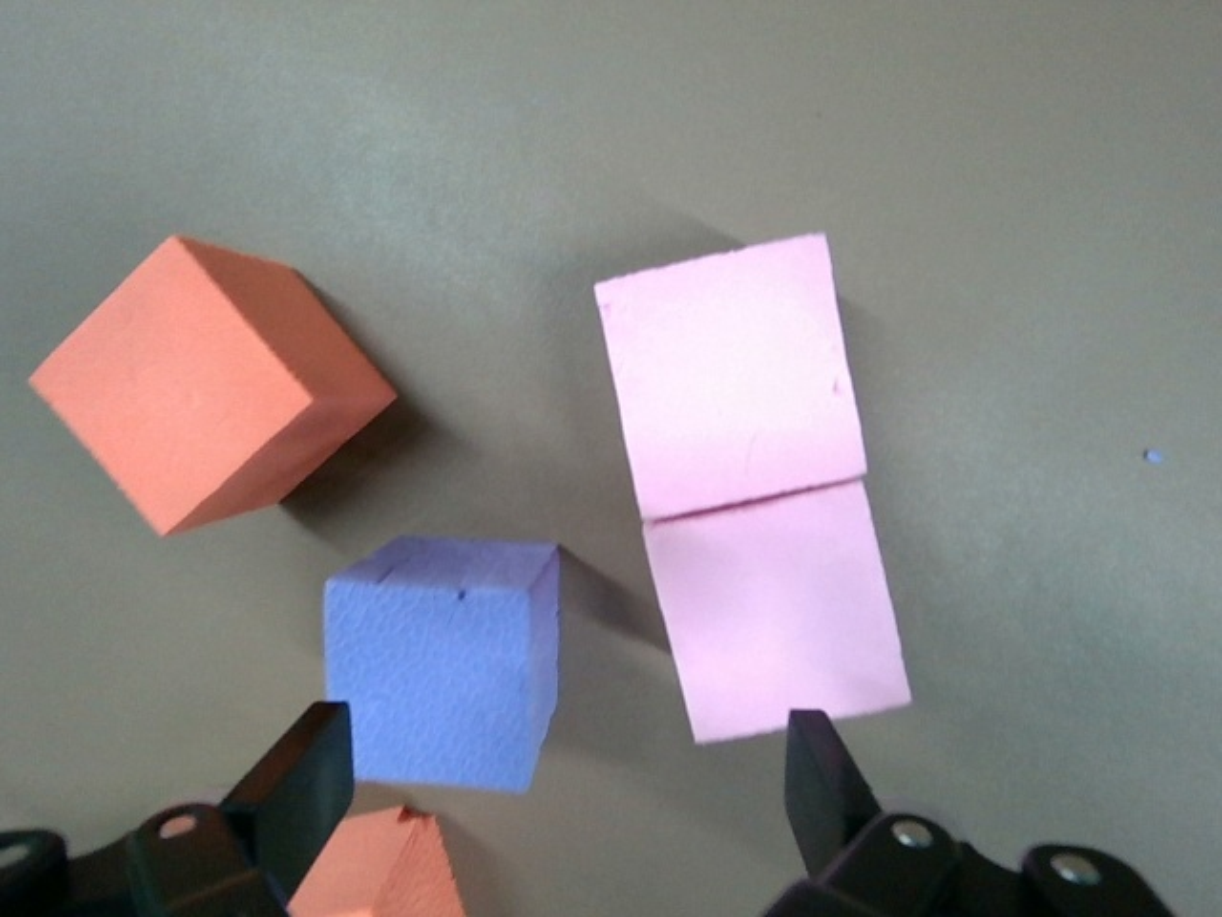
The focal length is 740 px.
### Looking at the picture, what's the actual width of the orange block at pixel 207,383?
8.4 cm

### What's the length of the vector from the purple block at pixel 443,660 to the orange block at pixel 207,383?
10.1 cm

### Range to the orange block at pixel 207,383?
20.3 cm

